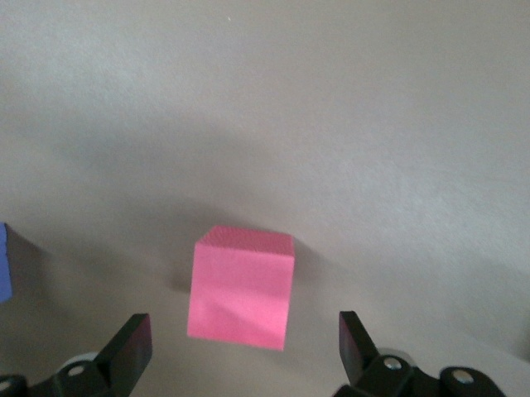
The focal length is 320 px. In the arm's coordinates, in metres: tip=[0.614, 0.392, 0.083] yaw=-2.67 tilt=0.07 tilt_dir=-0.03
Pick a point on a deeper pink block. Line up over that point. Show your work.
Deeper pink block: at (243, 266)
Where the gripper would land: (251, 297)
Offset right in the picture ≈ -0.004 m
Offset up in the picture ≈ 0.018 m
Picture right, in the arm's axes = (cos(yaw), sin(yaw)) = (cos(-2.67), sin(-2.67)) = (-0.891, -0.454)
Picture up, in the arm's axes = (-sin(yaw), cos(yaw)) = (0.454, -0.891)
Move = offset right × picture right + offset up × picture up = -0.004 × (-0.891, -0.454) + 0.018 × (0.454, -0.891) = (0.012, -0.014) m
Target = tip + move = (0.614, 0.392) + (0.012, -0.014) = (0.626, 0.378) m
Length of the move = √(0.012² + (-0.014)²) = 0.018 m
Already lined up (within 0.02 m)? 0.018 < 0.02, so yes
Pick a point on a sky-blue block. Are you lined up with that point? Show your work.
Sky-blue block: at (6, 291)
Where the gripper would land: (251, 297)
Offset right in the picture ≈ -0.200 m
Offset up in the picture ≈ -0.018 m
Picture right, in the arm's axes = (cos(yaw), sin(yaw)) = (cos(-2.67), sin(-2.67)) = (-0.891, -0.454)
Picture up, in the arm's axes = (-sin(yaw), cos(yaw)) = (0.454, -0.891)
Move = offset right × picture right + offset up × picture up = -0.200 × (-0.891, -0.454) + (-0.018) × (0.454, -0.891) = (0.170, 0.107) m
Target = tip + move = (0.614, 0.392) + (0.170, 0.107) = (0.784, 0.499) m
Length of the move = √(0.170² + 0.107²) = 0.201 m
Lined up (within 0.02 m)? 0.201 ≥ 0.02, so no
